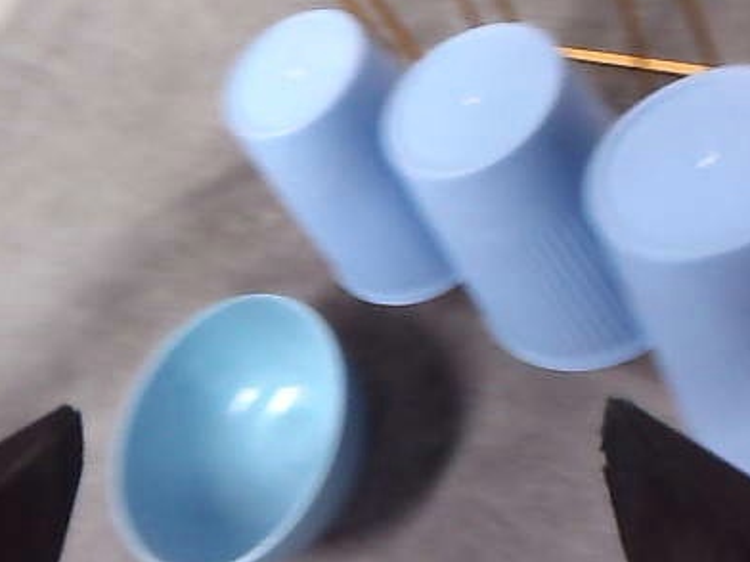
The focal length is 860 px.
Question: Which way should the end effector shift to line up with the bowl @ 240,429, left or right?
A: right
B: left
Answer: B

Question: How far does the hand have to reach forward to get level with the bowl @ 240,429?
A: 245 mm
B: 127 mm
Answer: A

